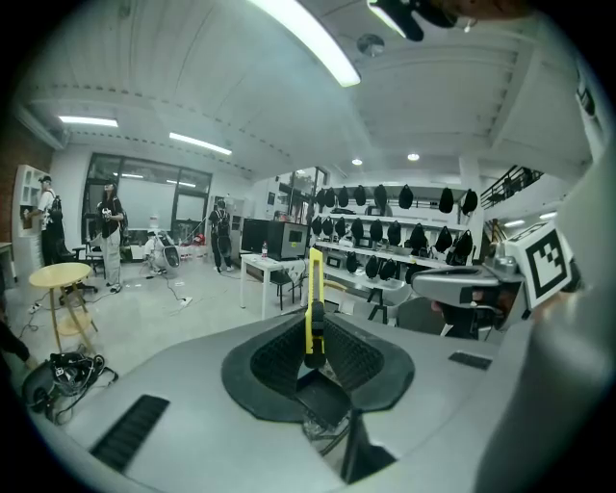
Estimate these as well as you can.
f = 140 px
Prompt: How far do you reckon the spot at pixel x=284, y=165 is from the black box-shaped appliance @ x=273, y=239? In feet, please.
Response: Straight line: 9.0 ft.

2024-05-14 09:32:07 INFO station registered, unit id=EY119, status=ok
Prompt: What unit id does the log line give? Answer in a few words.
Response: The unit id is EY119

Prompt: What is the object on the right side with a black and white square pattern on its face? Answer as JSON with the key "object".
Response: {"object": "fiducial marker cube"}

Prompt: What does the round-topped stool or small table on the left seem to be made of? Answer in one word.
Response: Wood

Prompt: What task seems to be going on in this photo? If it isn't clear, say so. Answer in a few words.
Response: Unclear; people standing in a workshop

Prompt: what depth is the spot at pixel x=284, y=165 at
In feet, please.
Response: I'd estimate 11.6 ft.

